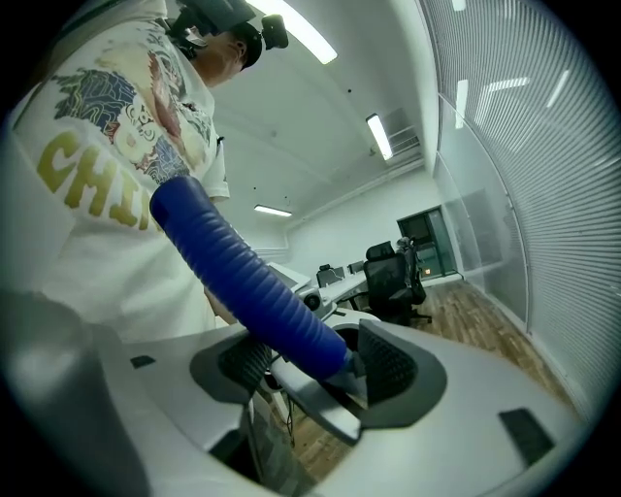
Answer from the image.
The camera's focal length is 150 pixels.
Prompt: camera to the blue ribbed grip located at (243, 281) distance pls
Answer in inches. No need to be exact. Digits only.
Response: 3

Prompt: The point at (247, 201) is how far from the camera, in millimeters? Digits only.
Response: 4137

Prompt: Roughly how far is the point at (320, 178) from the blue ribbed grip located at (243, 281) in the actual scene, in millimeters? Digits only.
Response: 4400

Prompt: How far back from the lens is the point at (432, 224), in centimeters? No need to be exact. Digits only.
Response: 323

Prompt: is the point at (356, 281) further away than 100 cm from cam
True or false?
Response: True.

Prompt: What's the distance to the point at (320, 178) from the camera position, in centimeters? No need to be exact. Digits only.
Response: 396

